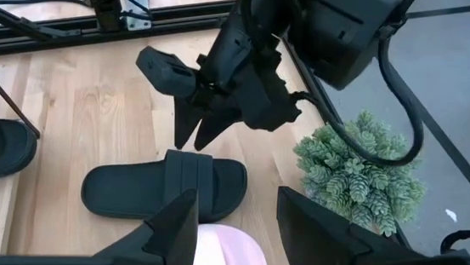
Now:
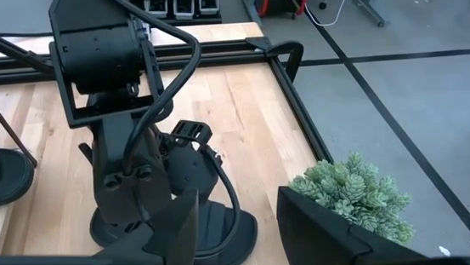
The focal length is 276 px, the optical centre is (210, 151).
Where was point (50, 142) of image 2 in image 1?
[52, 113]
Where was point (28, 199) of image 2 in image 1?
[34, 170]
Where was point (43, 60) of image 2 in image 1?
[38, 27]
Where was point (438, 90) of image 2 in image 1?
[454, 50]
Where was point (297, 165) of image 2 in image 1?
[305, 126]
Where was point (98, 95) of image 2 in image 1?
moved
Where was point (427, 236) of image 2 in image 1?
[435, 200]
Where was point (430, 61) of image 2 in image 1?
[447, 19]
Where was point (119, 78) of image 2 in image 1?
moved
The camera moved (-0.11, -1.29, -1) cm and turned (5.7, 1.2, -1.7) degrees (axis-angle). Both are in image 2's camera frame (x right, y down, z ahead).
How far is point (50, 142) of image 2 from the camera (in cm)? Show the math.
Same point in image 1: (52, 113)
Lens distortion: small
Corrected for the turn = (52, 113) rotated by (-5.7, -1.2, 1.7) degrees = (47, 136)
Disparity in y = 136 - 142 = -6 px, too small to triangulate
Depth by eye ~ 50.7 cm
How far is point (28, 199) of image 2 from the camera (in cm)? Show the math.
Same point in image 1: (34, 170)
Lens distortion: small
Corrected for the turn = (34, 170) rotated by (-5.7, -1.2, 1.7) degrees = (23, 193)
Disparity in y = 193 - 199 = -6 px, too small to triangulate
Depth by eye ~ 43.7 cm
